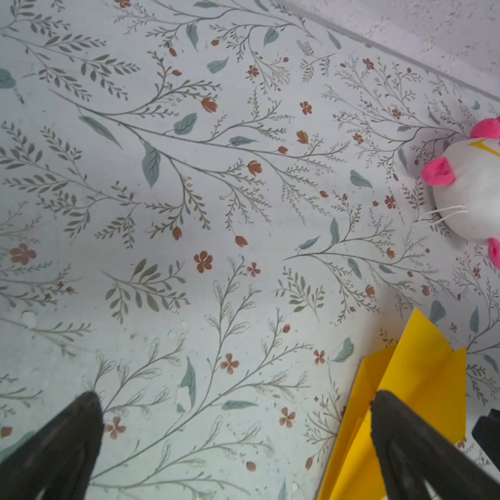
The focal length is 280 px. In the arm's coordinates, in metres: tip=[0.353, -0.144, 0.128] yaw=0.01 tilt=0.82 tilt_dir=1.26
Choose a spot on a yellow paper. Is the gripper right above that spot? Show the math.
Yellow paper: at (417, 368)
Going straight down, the gripper lands at: (183, 373)
Offset right in the image ~ 0.202 m
Offset up in the image ~ -0.003 m
Image right, in the arm's axes = (cos(yaw), sin(yaw)) = (cos(0.01), sin(0.01)) = (1.000, 0.010)
Image up, in the arm's axes = (-sin(yaw), cos(yaw)) = (-0.010, 1.000)
Move = offset right * image right + offset up * image up = 0.202 * (1.000, 0.010) + (-0.003) * (-0.010, 1.000) = (0.202, -0.001) m
Target = tip + move = (0.353, -0.144) + (0.202, -0.001) = (0.555, -0.145) m
Length of the move = sqrt(0.202**2 + (-0.001)**2) = 0.202 m
Lined up (within 0.02 m)? 0.202 >= 0.02, so no
